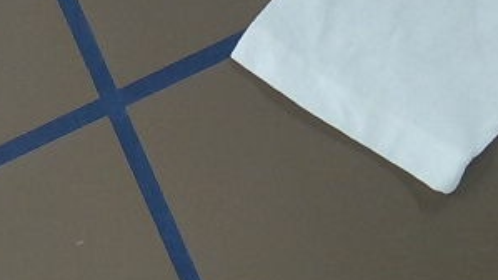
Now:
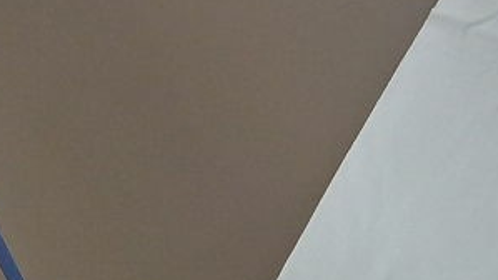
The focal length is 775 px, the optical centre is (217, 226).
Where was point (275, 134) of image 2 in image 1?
out of view
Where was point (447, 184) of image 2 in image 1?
out of view
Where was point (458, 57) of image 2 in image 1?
out of view
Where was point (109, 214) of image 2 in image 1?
out of view
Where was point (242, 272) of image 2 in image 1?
out of view
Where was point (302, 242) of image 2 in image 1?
out of view
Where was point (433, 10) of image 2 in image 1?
out of view
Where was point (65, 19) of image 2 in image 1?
out of view
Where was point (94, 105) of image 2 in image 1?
out of view
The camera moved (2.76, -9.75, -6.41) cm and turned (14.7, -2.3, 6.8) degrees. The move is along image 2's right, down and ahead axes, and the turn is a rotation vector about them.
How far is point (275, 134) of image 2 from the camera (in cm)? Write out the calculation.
Same point in image 1: out of view, so can't triangulate
Depth by eye ~ 50.8 cm
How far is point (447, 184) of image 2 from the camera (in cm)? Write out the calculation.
Same point in image 1: out of view, so can't triangulate
Depth by eye ~ 48.1 cm
